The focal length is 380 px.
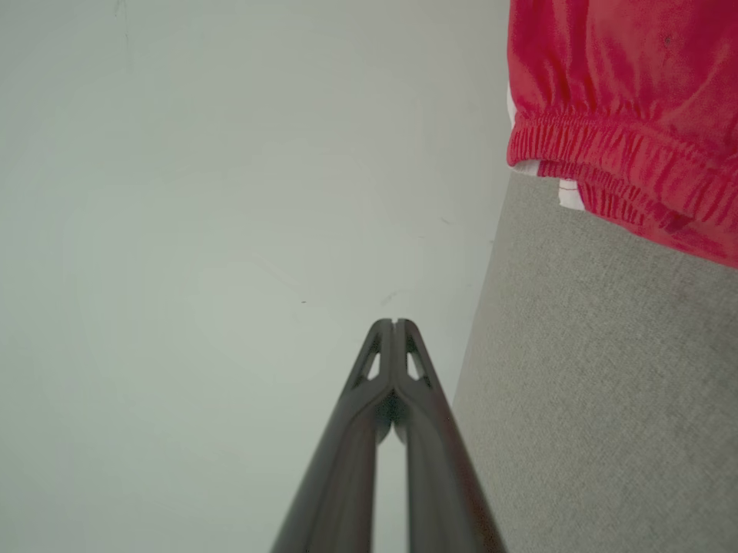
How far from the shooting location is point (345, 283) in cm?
55.1

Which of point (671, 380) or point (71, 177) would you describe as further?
point (71, 177)

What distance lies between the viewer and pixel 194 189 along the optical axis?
0.51m

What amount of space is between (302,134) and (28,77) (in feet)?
1.08

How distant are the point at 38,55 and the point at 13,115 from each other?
0.08 meters

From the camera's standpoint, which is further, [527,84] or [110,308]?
[110,308]

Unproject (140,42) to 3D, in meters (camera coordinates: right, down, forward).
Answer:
(-0.268, -0.274, 0.450)

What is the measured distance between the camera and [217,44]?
45.5cm

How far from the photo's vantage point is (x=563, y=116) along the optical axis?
134 millimetres

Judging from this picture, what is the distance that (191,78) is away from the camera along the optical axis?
0.47 metres

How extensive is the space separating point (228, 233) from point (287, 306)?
130 millimetres

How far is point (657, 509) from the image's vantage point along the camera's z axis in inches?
5.53

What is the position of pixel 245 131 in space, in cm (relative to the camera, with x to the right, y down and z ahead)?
(-15.6, -18.3, 48.9)

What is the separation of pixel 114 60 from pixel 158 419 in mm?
520

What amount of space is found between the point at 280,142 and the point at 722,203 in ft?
1.58

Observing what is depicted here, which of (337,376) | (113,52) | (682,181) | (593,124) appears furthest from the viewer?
(337,376)

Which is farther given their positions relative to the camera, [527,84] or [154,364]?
[154,364]

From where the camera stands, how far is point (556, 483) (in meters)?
0.21

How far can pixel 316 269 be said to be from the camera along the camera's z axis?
1.786 ft

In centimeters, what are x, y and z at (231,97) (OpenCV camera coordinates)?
(-16.9, -22.1, 47.5)

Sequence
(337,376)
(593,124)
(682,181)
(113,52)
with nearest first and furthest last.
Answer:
(682,181) → (593,124) → (113,52) → (337,376)

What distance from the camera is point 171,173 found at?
0.50 m

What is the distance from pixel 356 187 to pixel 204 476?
1.839 feet
